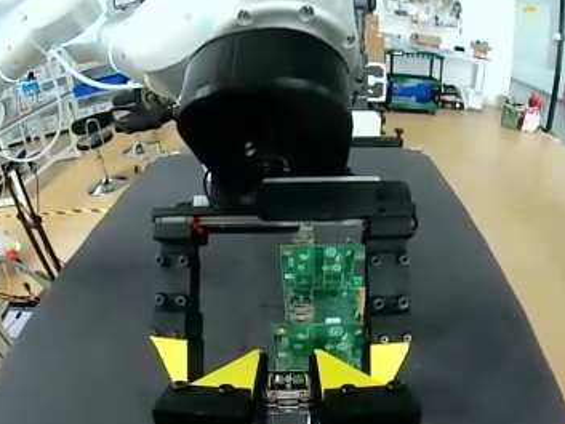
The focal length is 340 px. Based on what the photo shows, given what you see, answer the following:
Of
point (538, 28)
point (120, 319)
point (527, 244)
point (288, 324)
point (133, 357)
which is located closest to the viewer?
point (288, 324)

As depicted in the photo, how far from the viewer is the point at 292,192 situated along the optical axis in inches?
6.43

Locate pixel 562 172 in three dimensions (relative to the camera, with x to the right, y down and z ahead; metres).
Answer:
(2.513, -0.412, 2.269)

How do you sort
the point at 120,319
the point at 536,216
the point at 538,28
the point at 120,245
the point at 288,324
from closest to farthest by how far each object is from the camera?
the point at 288,324 → the point at 120,319 → the point at 120,245 → the point at 536,216 → the point at 538,28

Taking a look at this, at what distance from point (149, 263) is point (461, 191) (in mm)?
2148

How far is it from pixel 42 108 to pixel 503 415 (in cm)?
405.0

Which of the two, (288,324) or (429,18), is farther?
(429,18)

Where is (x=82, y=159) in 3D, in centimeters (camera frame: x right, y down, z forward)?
(-229.1, -63.2, 336.1)

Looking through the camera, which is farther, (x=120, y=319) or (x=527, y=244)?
(x=527, y=244)

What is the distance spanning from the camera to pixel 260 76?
0.330ft

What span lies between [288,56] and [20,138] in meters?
6.046

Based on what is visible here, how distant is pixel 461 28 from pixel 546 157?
7.080ft

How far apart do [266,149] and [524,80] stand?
508.8cm

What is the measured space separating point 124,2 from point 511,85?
528.7cm

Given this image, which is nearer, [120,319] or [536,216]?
[120,319]

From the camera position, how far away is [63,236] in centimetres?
202.3

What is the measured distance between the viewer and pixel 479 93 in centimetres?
378.0

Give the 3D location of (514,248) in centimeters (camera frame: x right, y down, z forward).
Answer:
(126.1, 18.5, 152.4)

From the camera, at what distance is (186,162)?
788mm

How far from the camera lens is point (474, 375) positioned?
0.276 meters

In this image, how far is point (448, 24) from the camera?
11.558 feet

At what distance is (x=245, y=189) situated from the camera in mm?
168

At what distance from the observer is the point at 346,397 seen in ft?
0.253
